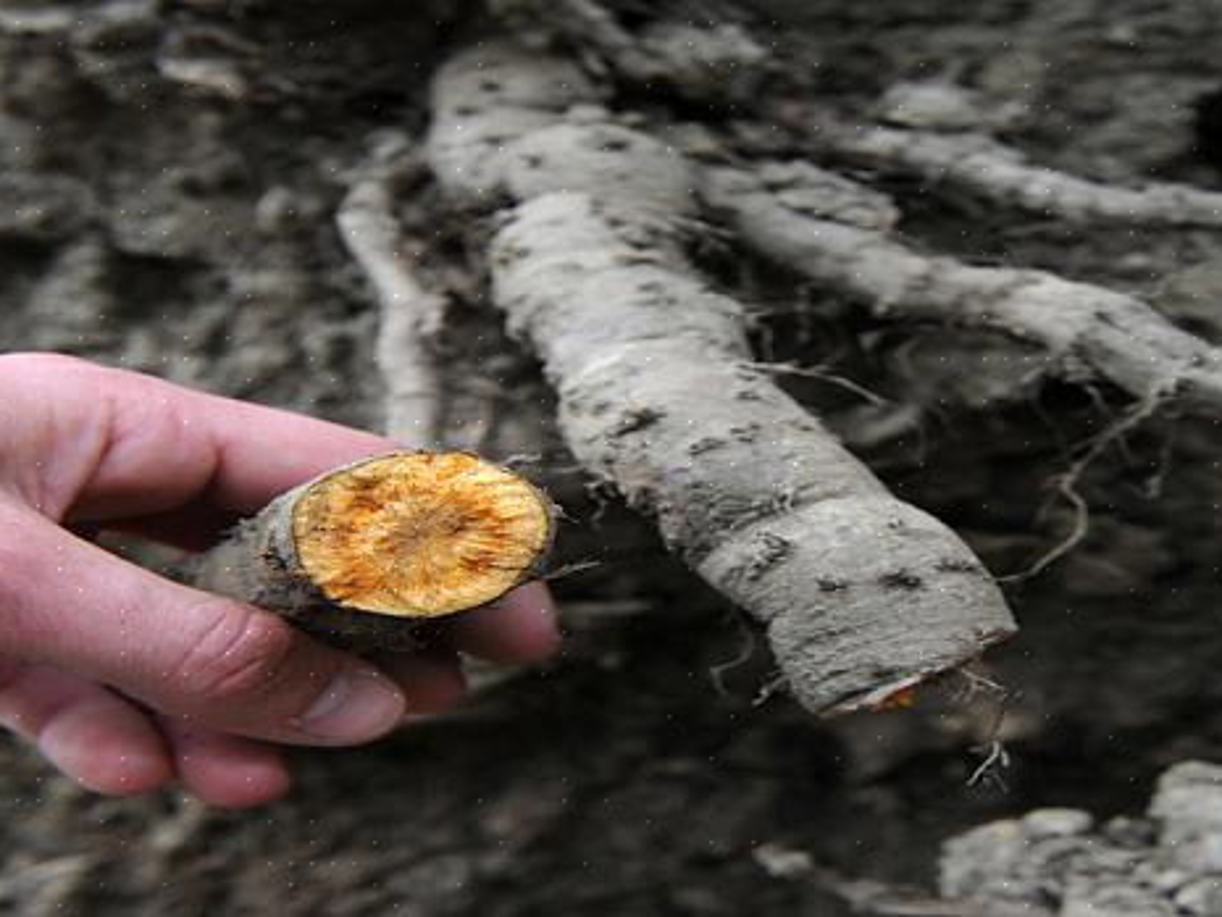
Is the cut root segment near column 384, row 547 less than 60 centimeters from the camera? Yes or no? Yes.
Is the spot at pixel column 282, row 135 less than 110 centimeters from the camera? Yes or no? Yes.
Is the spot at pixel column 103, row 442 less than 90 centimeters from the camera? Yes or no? Yes.
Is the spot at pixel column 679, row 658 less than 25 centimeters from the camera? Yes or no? No.
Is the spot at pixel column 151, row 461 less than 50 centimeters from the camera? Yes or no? Yes.
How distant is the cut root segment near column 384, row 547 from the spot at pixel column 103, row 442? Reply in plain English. A straight line from the spot at pixel column 103, row 442 to the cut root segment near column 384, row 547 would be 7.6 centimeters long.
